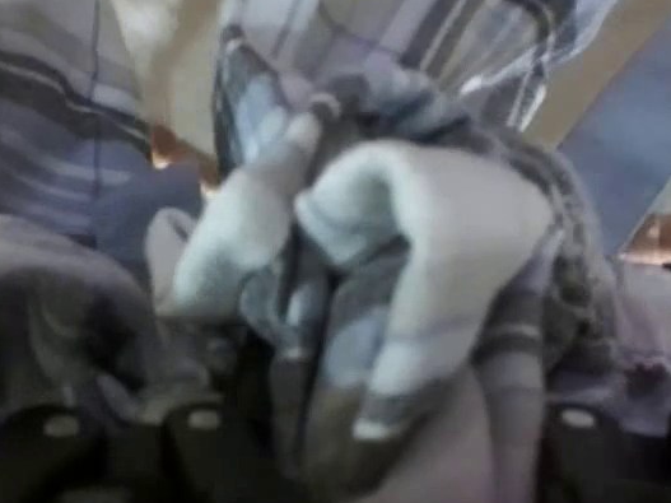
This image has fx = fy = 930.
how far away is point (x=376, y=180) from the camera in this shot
Approximately 0.123 meters
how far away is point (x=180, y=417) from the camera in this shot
Approximately 0.122 meters
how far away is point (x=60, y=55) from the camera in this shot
Approximately 0.163 meters
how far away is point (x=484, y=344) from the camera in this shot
Approximately 0.130 meters
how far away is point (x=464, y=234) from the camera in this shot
Approximately 0.120 meters
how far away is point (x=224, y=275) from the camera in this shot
Approximately 0.130 meters
